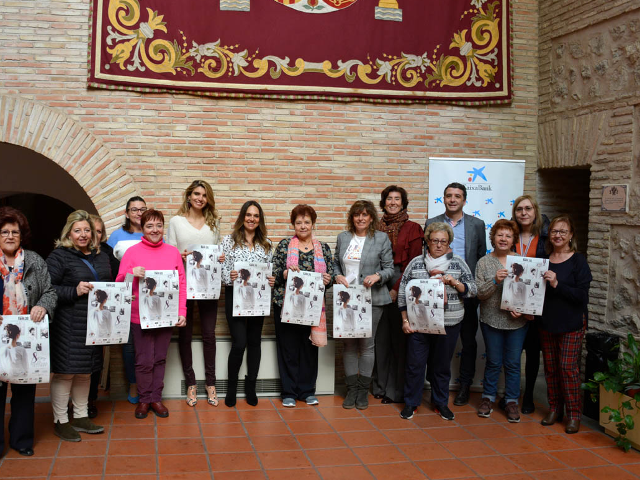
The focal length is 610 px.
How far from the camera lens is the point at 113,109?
566 cm

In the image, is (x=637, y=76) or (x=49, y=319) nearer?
(x=49, y=319)

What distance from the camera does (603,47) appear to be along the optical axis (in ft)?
18.7

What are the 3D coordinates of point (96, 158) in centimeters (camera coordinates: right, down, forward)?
(-208, -76, 562)

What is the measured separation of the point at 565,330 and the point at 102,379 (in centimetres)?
423

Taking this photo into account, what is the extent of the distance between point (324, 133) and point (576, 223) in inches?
121

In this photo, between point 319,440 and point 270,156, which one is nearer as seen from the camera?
point 319,440

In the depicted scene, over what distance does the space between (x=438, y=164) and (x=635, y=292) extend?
2134mm

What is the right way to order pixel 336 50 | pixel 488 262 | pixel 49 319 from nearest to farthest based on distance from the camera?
pixel 49 319 < pixel 488 262 < pixel 336 50

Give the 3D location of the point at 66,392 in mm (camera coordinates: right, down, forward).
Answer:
(-1861, 1122, 4436)

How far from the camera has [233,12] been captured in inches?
229

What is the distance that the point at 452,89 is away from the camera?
6331 mm

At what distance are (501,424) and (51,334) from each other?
361 centimetres

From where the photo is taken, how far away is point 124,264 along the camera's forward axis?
15.5 ft

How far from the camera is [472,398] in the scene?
19.0 ft

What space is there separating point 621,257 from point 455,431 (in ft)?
7.16

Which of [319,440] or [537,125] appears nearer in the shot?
[319,440]

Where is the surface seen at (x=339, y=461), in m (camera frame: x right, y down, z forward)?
(0.14, 1.53, 4.24)

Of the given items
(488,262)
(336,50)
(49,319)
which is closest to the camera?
(49,319)

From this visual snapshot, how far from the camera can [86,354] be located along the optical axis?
437cm

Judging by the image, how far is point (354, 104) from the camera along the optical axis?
20.2ft

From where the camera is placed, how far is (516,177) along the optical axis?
20.9 feet

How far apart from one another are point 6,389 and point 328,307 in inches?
116
